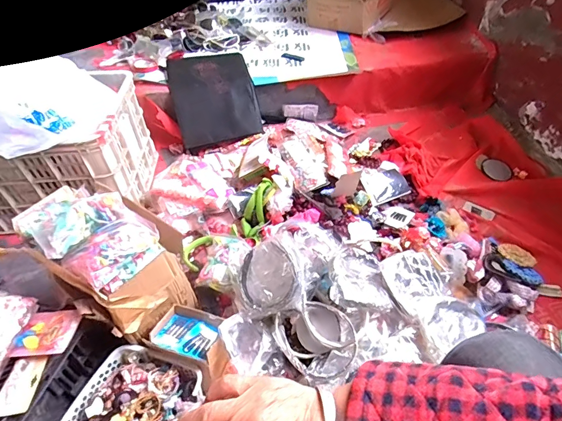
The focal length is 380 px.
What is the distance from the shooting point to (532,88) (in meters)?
1.32

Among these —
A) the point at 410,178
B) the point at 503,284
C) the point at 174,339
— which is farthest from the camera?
the point at 410,178

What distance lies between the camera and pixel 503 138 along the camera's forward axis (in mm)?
1316

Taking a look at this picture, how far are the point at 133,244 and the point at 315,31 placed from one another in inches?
52.41

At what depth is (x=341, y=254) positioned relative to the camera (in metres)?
0.84

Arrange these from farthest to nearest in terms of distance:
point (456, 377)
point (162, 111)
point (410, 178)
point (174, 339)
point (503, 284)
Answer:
1. point (162, 111)
2. point (410, 178)
3. point (503, 284)
4. point (174, 339)
5. point (456, 377)

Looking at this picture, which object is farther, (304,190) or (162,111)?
(162,111)

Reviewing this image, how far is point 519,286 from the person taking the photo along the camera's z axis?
848 millimetres

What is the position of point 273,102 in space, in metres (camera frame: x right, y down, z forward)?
(-0.026, -0.400, 1.390)

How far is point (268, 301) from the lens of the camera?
2.678 ft

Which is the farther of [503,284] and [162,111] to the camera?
[162,111]

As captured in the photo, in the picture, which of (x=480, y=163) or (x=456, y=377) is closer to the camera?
(x=456, y=377)

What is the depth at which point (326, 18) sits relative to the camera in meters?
1.62

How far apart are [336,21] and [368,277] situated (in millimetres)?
1242

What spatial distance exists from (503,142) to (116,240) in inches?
51.48

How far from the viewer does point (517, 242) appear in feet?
3.29

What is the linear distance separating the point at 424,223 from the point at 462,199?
244 millimetres

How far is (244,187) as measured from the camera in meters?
1.18

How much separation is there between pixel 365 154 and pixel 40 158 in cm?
95.4

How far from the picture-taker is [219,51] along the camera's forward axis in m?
1.53

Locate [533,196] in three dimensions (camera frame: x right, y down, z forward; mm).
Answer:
(747, -41, 1065)

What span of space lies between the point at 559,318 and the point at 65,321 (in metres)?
1.02

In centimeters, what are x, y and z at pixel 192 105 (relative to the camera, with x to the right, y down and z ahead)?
(-29.1, -35.1, 128.1)
